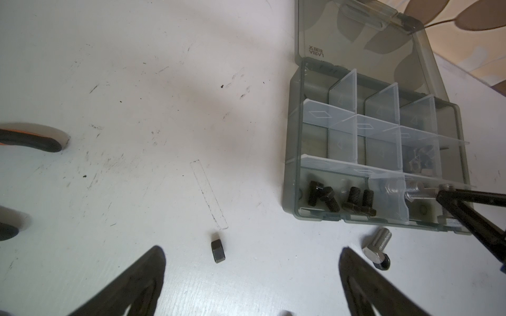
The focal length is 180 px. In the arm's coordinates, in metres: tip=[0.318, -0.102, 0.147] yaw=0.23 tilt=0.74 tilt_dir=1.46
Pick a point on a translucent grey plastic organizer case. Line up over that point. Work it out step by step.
Translucent grey plastic organizer case: pixel (394, 108)
Where the gripper would land: (220, 224)
Error right in the picture ≈ 0.239 m
Error up in the picture ≈ 0.152 m
Picture right, in the arm's axes = (cos(yaw), sin(yaw)) = (cos(0.23), sin(0.23)) = (0.974, 0.228)
Picture up, in the arm's axes = (-sin(yaw), cos(yaw)) = (-0.228, 0.974)
Move = error right * picture right + error up * picture up = 0.239 * (0.974, 0.228) + 0.152 * (-0.228, 0.974) = (0.198, 0.203) m
Target = tip + move = (0.318, -0.102) + (0.198, 0.203) = (0.516, 0.101) m
Length of the move = sqrt(0.198^2 + 0.203^2) = 0.284 m
Lined up to begin with (within 0.02 m)? 0.284 >= 0.02, so no
